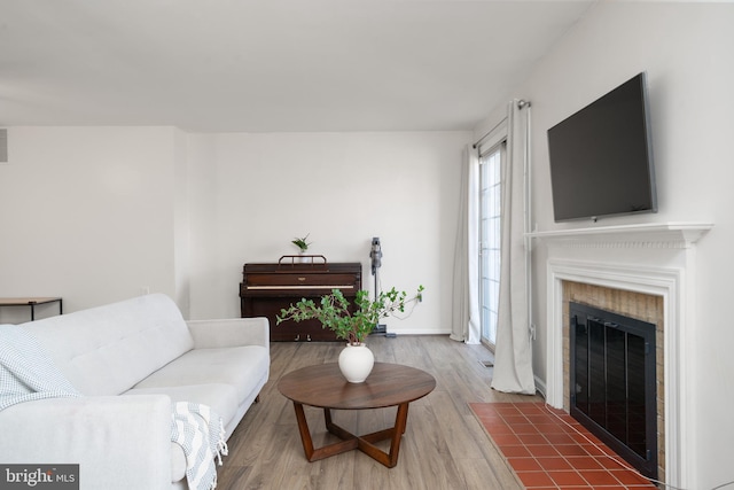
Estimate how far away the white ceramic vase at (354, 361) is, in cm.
248.4
